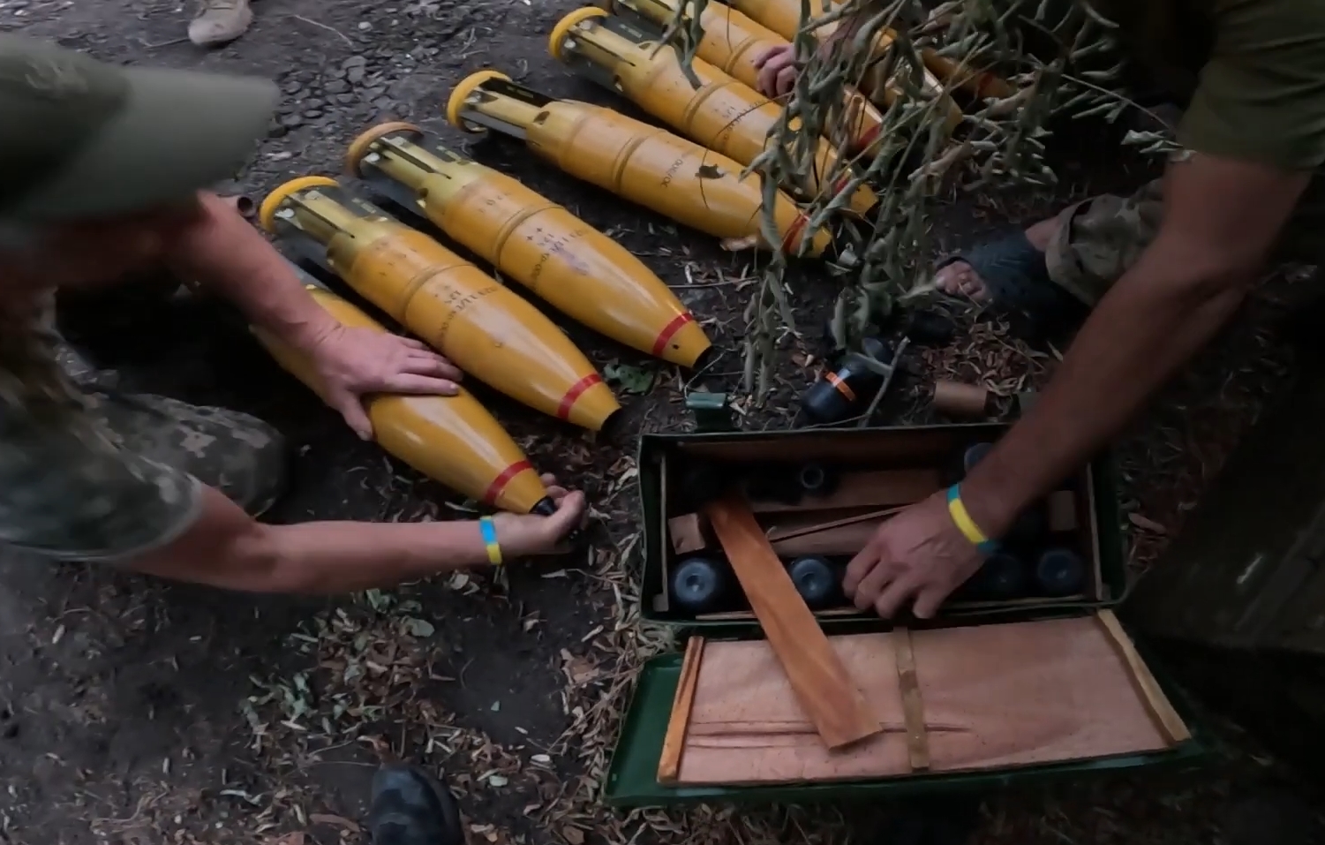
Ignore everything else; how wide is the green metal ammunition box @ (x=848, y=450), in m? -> 0.53 m.
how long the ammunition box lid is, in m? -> 0.59 m.
